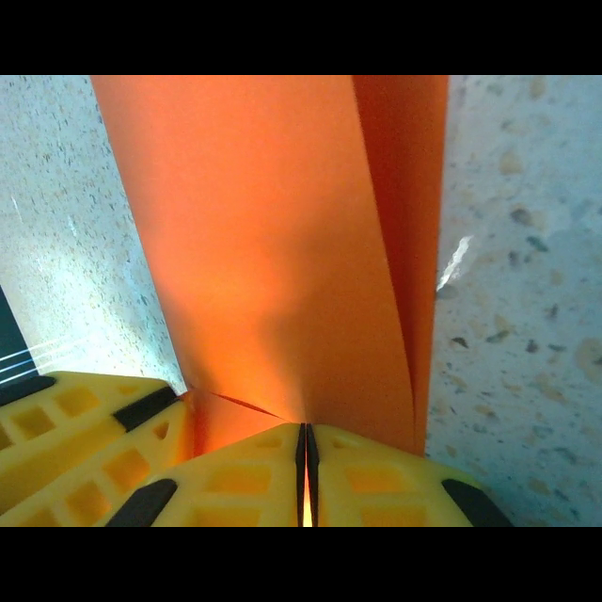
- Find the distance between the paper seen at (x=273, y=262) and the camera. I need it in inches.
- 3.2 inches
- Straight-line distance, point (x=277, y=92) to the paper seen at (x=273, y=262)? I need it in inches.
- 1.3 inches
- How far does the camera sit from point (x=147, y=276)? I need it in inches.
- 5.3 inches
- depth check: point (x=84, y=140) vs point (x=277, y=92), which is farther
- point (x=84, y=140)
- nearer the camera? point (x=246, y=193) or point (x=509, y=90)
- point (x=509, y=90)
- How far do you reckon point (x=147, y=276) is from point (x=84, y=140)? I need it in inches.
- 2.1 inches
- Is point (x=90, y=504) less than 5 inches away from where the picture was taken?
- yep
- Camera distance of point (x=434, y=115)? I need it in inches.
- 1.9 inches
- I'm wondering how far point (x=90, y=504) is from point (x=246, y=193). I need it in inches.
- 3.3 inches
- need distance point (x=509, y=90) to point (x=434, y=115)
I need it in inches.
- 0.4 inches
